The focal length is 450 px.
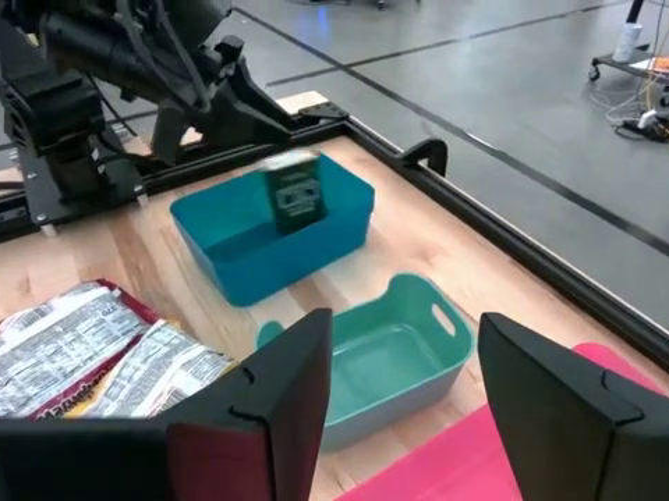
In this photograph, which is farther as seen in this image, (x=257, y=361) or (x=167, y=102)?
(x=167, y=102)

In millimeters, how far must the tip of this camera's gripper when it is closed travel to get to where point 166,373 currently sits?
283

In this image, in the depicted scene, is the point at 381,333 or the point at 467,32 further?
the point at 467,32

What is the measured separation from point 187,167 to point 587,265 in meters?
1.648

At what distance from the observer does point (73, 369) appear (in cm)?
36.8

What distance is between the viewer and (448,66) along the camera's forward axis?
11.013ft

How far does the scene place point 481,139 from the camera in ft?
8.221

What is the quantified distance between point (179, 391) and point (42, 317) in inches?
5.85

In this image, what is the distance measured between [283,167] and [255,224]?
9.3cm

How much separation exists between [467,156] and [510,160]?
0.741 ft

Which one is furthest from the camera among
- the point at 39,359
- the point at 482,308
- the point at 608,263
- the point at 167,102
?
the point at 608,263

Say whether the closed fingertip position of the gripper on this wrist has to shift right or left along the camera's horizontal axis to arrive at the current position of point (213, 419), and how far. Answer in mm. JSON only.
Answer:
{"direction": "left", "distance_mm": 34}

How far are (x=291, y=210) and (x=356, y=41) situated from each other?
3.753 metres

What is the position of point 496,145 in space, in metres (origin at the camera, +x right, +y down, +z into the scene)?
(0.905, -0.586, 2.462)

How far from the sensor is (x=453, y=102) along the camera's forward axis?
9.429 ft

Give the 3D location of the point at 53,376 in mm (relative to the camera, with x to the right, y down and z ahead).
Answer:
(-216, 97, 362)

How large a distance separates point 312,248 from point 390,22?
4336 mm

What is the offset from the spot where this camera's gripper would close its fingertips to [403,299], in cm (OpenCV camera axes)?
(4.4, 2.5, 29.3)

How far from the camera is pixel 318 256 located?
47.1 cm

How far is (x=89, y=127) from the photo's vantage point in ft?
1.731

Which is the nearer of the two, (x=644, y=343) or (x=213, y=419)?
(x=213, y=419)

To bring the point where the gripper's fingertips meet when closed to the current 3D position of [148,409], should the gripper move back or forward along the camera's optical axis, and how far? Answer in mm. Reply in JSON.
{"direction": "forward", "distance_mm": 219}

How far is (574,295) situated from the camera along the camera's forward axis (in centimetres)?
42.8

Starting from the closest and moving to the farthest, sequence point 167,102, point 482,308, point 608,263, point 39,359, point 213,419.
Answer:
point 213,419 < point 167,102 < point 39,359 < point 482,308 < point 608,263

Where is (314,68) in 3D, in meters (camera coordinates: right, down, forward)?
(-0.143, -1.337, 3.347)

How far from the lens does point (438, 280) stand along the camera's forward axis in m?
0.465

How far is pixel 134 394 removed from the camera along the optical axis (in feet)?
1.101
